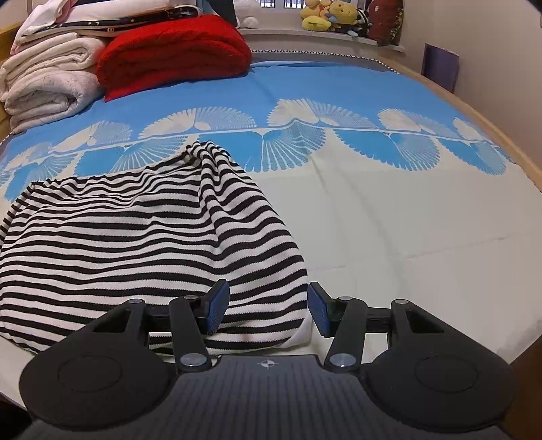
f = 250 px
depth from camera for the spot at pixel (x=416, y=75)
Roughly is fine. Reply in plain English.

I'd say 92 cm.

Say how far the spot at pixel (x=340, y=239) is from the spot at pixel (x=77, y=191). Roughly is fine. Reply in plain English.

roughly 40 cm

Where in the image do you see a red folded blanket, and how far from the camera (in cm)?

(x=176, y=54), 68 cm

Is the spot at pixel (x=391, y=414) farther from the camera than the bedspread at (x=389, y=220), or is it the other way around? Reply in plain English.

The bedspread at (x=389, y=220) is deeper.

